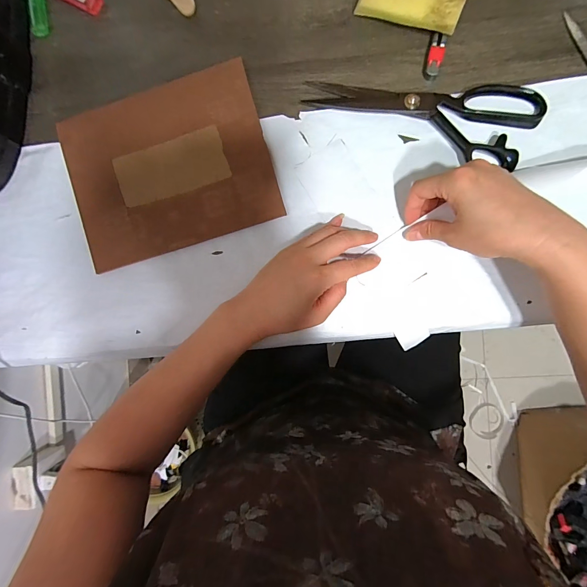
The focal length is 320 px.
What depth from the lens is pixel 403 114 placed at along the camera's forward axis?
34.9cm

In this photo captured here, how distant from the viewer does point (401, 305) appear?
361 mm

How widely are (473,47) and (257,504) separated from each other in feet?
1.60

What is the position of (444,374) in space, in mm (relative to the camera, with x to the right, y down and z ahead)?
(218, 116, 467)

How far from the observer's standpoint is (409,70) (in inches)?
13.97

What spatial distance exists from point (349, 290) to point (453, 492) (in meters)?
0.20

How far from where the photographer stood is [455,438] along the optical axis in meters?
0.46

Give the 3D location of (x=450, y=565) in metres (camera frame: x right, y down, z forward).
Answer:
(0.097, 0.169, 0.201)

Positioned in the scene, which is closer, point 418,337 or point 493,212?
point 493,212

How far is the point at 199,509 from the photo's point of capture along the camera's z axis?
0.799 ft

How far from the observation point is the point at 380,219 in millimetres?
358

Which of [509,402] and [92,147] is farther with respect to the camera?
[509,402]

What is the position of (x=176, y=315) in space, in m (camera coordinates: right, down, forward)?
(-0.138, 0.026, 0.384)

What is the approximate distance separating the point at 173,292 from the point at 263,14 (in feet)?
1.10

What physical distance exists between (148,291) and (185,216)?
0.10 metres

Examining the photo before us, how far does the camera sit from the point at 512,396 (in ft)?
3.35

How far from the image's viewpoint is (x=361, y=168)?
36.0cm

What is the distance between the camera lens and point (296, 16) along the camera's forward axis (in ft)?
1.20

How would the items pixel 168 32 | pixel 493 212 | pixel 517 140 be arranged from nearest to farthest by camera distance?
1. pixel 493 212
2. pixel 517 140
3. pixel 168 32

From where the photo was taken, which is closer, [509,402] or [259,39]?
[259,39]

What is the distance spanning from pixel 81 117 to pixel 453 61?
426 mm

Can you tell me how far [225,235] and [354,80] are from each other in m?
0.22

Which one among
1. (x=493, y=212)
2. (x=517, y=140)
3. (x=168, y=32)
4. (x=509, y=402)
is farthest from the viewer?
(x=509, y=402)
